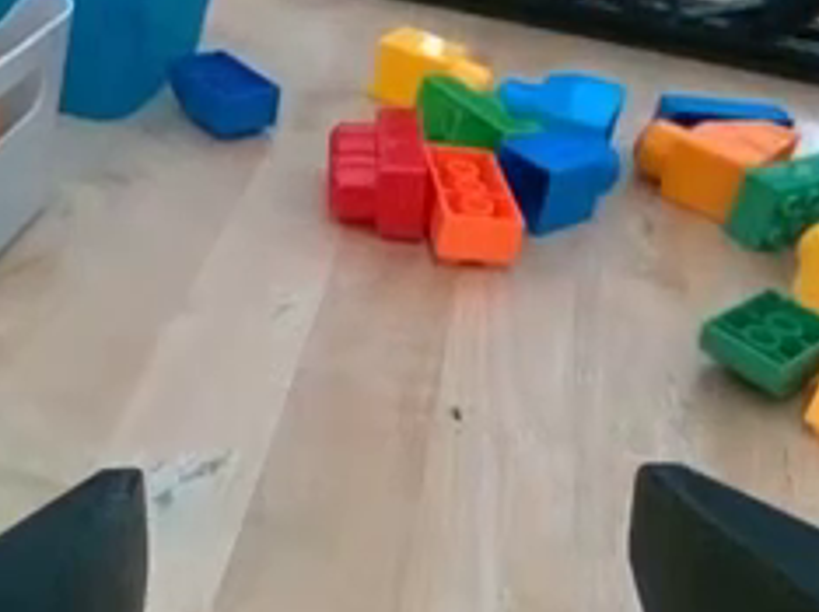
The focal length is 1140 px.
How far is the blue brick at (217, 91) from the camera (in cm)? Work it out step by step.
Actual size ≈ 5.5 cm
Edges: (174, 63), (267, 125)
Size in the image = √((267 - 174)² + (125 - 63)²) = 112 px
Distance = focal length · actual size / size in the image = 1140 · 5.5 / 112 = 56.0 cm
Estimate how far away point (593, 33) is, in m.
0.742
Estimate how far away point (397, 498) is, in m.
0.340
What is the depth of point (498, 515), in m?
0.338
